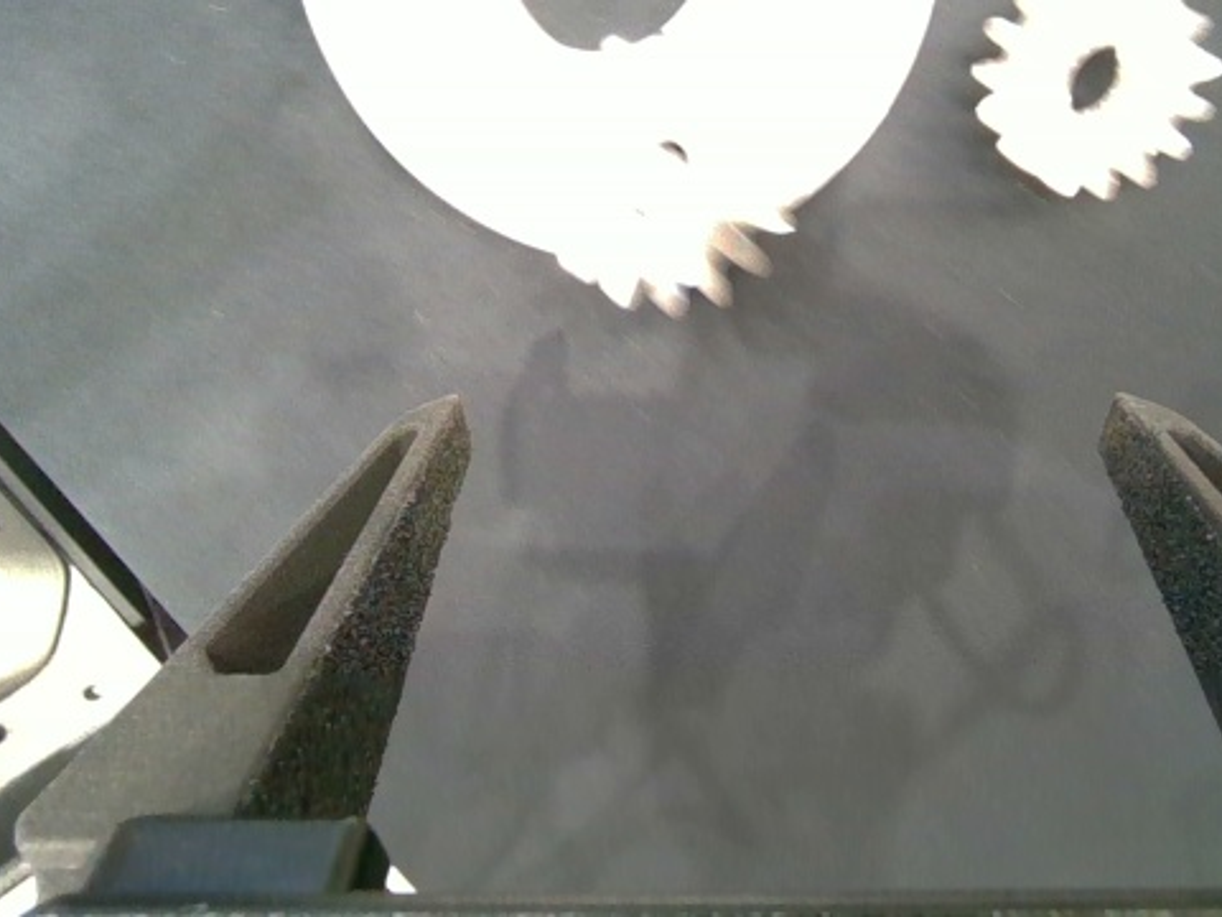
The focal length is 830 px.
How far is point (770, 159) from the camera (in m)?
0.189
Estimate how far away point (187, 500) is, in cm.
22.9
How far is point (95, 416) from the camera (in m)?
0.223
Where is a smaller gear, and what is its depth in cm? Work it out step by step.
Location: (1073, 149)
Opposite edges: (986, 99), (1200, 99)
Span in the image = 1200 - 986 = 214 px
True span ≈ 4.4 cm
Depth = focal length · true span / span in the image = 830 · 4.4 / 214 = 17.1 cm
